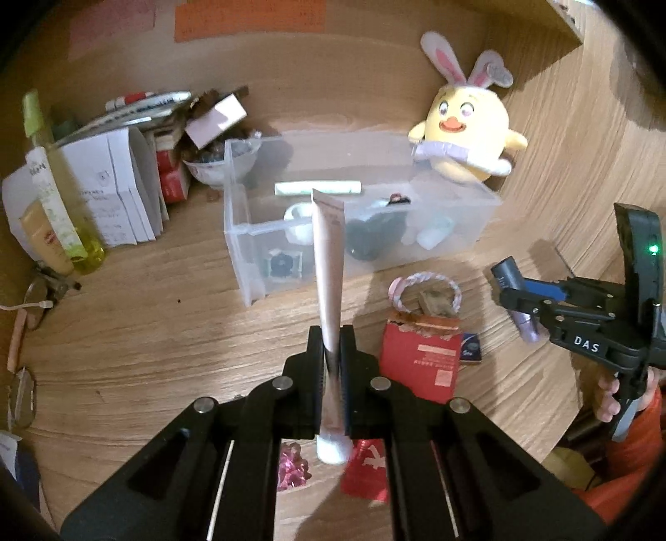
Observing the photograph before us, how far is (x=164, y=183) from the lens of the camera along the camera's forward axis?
0.24 metres

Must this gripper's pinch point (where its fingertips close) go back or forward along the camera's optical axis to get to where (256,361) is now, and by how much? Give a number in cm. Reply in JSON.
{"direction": "forward", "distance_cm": 3.7}

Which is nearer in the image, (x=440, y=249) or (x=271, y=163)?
(x=440, y=249)

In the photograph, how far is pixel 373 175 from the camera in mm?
336

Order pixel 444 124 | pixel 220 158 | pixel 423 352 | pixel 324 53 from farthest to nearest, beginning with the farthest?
pixel 444 124
pixel 324 53
pixel 220 158
pixel 423 352

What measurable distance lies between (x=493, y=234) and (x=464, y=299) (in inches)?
5.80

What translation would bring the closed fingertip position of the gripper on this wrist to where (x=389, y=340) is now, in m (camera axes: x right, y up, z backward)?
(0.038, -0.013, -0.033)

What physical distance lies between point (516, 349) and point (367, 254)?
0.17m

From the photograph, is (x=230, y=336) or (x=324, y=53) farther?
(x=324, y=53)

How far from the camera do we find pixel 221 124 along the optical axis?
0.25 m

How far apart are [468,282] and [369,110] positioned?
0.32 m

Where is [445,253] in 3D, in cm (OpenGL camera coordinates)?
(12.2, 1.7, -25.8)

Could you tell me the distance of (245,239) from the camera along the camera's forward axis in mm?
149

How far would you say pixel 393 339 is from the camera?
16.3 centimetres

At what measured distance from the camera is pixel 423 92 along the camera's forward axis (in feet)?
1.20

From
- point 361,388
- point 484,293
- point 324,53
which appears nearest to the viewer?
point 361,388

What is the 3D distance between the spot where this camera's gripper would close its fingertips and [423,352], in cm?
6.6

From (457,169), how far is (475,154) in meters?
0.08

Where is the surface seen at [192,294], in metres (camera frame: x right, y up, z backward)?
(-0.121, -0.022, -0.198)

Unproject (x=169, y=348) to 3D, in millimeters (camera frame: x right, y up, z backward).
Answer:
(-127, -62, -162)

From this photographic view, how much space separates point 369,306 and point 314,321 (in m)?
0.05

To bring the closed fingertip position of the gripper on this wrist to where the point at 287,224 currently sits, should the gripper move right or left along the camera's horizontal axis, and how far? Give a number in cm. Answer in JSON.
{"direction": "left", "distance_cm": 2.8}

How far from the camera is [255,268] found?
0.569ft

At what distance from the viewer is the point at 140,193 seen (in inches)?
7.40

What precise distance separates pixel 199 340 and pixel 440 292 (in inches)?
8.40

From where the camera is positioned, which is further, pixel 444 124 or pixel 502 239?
pixel 444 124

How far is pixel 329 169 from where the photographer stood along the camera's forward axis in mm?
307
